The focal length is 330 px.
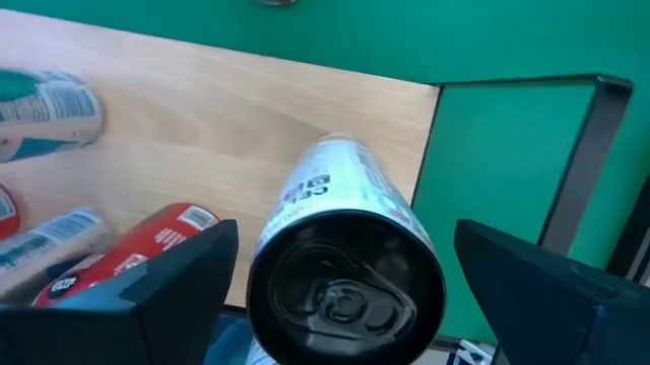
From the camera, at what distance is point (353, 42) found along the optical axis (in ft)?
0.813

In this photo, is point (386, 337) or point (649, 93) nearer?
point (386, 337)

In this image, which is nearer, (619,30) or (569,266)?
(569,266)

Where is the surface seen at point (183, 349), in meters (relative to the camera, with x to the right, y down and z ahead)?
(-0.029, 0.034, 0.066)

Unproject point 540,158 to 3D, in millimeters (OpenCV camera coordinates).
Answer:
(176, -19, 265)

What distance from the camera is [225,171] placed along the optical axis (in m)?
0.231

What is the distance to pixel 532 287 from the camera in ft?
0.265

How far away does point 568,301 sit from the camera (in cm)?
7.1

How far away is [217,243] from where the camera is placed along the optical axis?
8.1 centimetres

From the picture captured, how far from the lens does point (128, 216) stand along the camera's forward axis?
244 mm

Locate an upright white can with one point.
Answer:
[345, 284]

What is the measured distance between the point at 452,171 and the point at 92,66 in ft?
0.890

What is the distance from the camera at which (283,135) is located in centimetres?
22.2

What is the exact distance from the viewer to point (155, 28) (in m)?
0.249

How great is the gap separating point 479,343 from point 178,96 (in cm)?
33.8

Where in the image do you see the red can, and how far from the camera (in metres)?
(153, 243), 0.175 metres

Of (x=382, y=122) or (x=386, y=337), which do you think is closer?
(x=386, y=337)

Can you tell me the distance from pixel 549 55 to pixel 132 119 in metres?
0.307

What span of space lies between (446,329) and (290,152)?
22.7 cm
